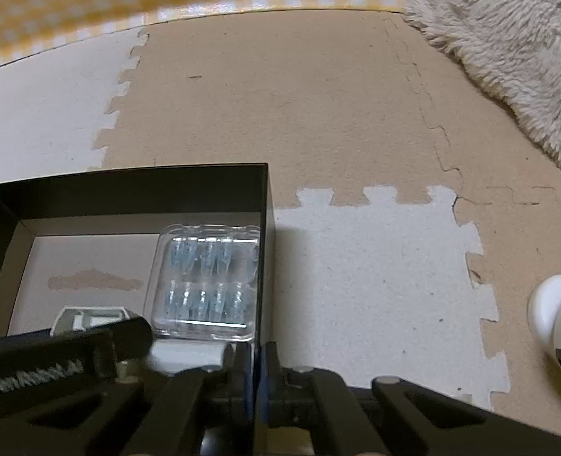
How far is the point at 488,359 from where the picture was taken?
0.210 meters

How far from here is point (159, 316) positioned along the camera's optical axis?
0.228m

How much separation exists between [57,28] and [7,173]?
9.69 inches

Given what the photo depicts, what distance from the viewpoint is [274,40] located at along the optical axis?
39.2 cm

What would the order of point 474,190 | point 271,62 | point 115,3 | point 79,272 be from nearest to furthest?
point 79,272 → point 474,190 → point 271,62 → point 115,3

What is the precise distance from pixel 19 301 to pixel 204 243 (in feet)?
0.496

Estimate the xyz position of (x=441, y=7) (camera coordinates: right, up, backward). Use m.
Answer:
(0.169, 0.231, -0.340)

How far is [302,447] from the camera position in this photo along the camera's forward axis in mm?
173

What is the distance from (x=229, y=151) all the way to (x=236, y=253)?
0.102m

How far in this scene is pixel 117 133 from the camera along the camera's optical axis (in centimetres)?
33.0

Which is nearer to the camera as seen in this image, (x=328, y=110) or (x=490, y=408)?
(x=490, y=408)

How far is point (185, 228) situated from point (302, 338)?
0.102 m

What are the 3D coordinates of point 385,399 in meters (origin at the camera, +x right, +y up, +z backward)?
(0.023, -0.036, -0.077)

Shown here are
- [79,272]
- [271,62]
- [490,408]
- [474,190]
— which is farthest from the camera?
[271,62]

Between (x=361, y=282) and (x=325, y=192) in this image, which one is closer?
(x=361, y=282)

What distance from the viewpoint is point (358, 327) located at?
228 mm

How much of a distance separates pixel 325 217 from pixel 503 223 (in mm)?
135

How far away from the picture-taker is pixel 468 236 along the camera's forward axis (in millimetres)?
256

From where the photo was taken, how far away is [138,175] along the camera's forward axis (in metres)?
0.215

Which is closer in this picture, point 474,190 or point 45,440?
point 45,440

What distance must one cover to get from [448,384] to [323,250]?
117mm

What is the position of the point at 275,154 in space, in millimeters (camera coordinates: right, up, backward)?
(-4, 57, -303)

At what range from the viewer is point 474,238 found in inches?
10.04
